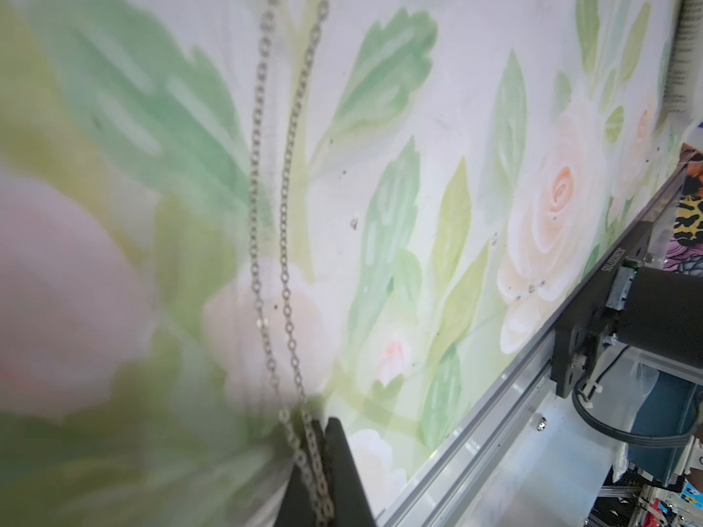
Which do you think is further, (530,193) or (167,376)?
(530,193)

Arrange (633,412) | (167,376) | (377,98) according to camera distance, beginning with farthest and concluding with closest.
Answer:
(633,412)
(377,98)
(167,376)

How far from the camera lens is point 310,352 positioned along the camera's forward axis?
89 mm

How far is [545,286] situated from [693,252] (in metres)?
0.472

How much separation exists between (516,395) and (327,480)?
18.4 centimetres

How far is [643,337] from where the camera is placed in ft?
0.874

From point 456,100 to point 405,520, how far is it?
168 mm

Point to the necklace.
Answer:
[285, 230]

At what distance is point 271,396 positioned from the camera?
8.3 centimetres

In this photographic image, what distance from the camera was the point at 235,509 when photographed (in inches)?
3.29

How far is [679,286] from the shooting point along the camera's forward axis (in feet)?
0.826

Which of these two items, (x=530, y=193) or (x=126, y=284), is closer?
(x=126, y=284)

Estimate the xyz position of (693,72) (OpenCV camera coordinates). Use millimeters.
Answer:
(260, -137, 265)

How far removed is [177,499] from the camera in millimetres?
72

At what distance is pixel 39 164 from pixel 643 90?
13.45 inches

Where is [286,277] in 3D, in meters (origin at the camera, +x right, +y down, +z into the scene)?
(-0.017, 0.003, 0.078)

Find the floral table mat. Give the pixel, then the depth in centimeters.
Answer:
(449, 154), 11.2 centimeters

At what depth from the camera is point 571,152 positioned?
7.23 inches

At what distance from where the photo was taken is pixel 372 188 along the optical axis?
0.091 meters
